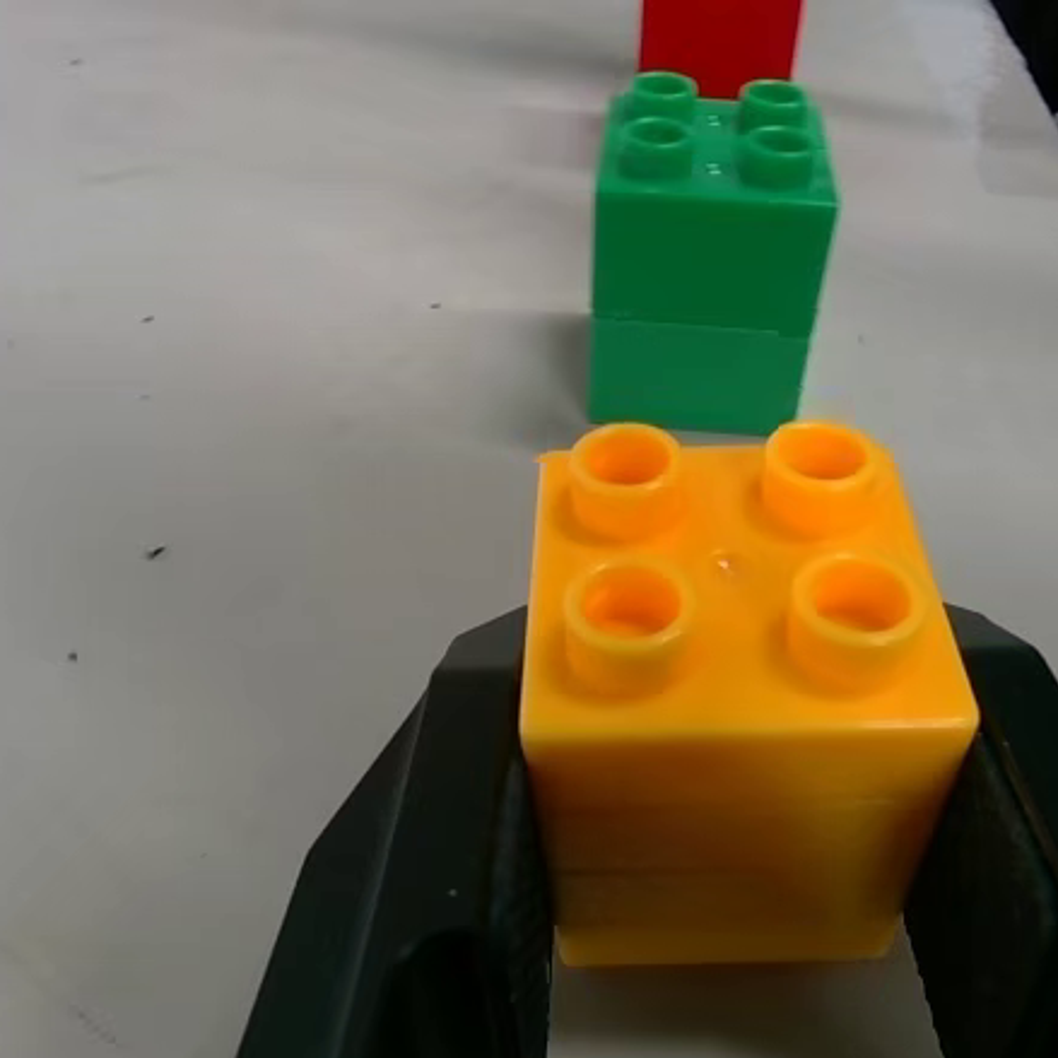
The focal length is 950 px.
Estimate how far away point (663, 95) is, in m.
0.13
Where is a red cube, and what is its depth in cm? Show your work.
Pixel: (721, 37)
Edge pixels: (639, 49), (796, 49)
Size in pixels = 796 - 639 = 157 px
Physical size ~ 2.9 cm
Depth = focal length * physical size / size in pixels = 950 * 2.9 / 157 = 17.5 cm
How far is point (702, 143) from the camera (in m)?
0.12
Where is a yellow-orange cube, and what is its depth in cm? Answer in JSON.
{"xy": [748, 724], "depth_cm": 6.6}
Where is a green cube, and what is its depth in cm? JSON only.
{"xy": [712, 242], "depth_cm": 11.8}
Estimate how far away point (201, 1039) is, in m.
0.08
